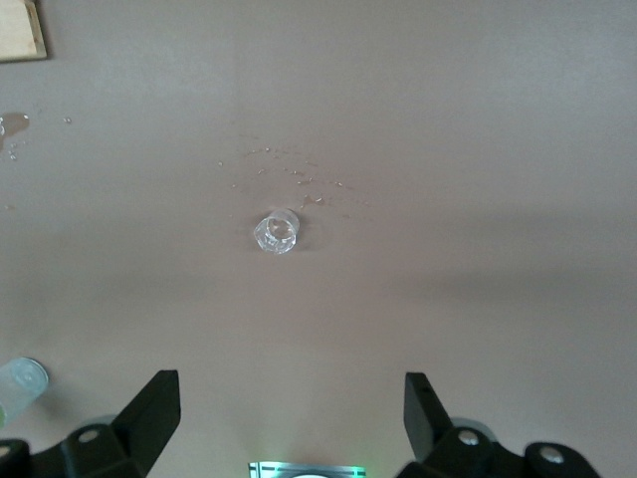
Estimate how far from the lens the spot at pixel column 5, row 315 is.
The spot at pixel column 5, row 315 lies at roughly 0.60 m from the camera.

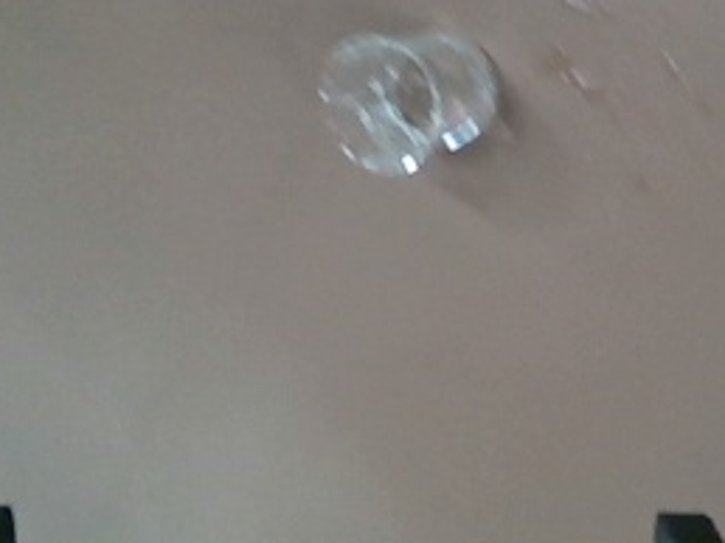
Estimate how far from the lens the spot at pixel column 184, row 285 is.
The spot at pixel column 184, row 285 lies at roughly 0.53 m from the camera.

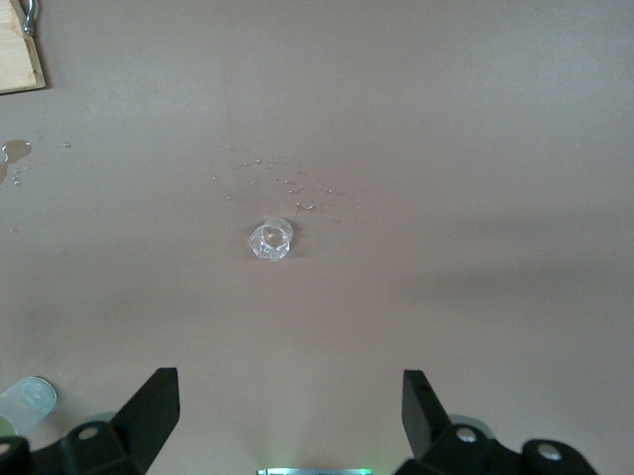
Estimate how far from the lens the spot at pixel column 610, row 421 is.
The spot at pixel column 610, row 421 lies at roughly 0.58 m from the camera.

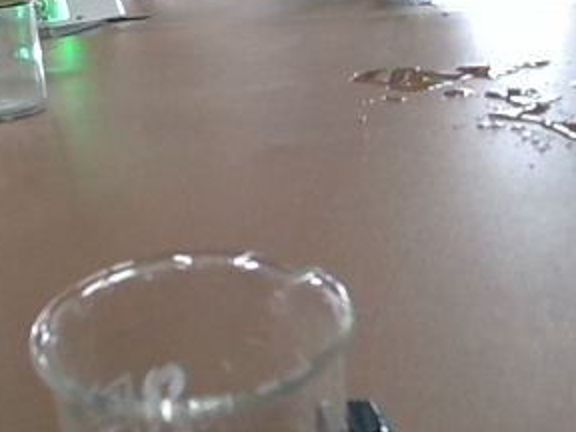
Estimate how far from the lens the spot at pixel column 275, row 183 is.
The spot at pixel column 275, row 183 lies at roughly 0.37 m from the camera.

